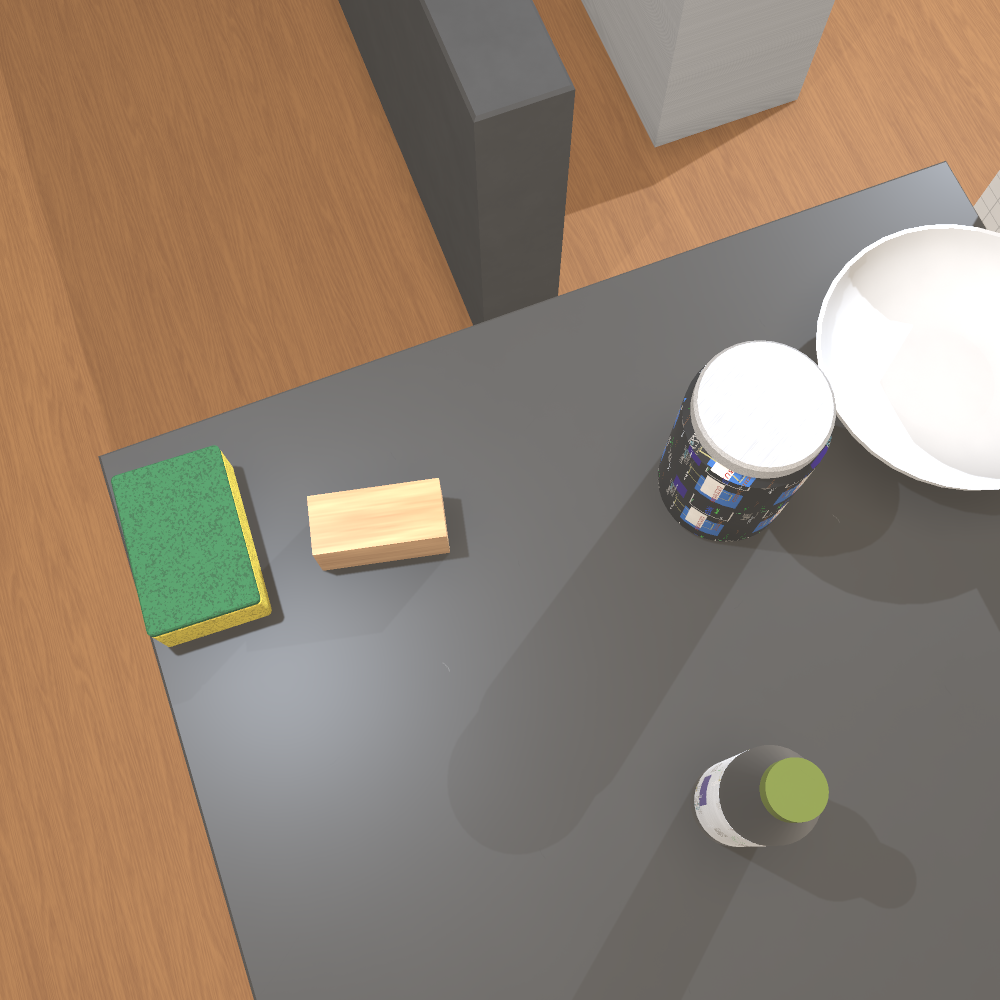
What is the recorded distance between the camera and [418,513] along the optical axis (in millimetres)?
694

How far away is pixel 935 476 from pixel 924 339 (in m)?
0.111

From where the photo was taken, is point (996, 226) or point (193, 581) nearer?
point (193, 581)

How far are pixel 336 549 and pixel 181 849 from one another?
95.0 centimetres

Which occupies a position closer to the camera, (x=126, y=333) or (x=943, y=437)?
(x=943, y=437)

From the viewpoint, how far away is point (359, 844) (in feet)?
2.202

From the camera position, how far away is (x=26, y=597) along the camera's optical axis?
157.5 centimetres

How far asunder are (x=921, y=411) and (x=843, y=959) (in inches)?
14.06

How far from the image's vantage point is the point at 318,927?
2.155 ft

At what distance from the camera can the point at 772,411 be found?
0.608 meters

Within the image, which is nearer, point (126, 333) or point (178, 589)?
point (178, 589)

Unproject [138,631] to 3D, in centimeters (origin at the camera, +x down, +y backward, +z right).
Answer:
(18.7, -155.8, -51.3)

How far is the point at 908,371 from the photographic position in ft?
2.491

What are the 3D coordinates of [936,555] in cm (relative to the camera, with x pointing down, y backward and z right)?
(3.7, -72.3, 28.7)

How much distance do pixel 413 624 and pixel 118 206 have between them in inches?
51.91

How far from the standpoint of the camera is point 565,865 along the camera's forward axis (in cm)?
66.6

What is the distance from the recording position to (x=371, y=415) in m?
0.757
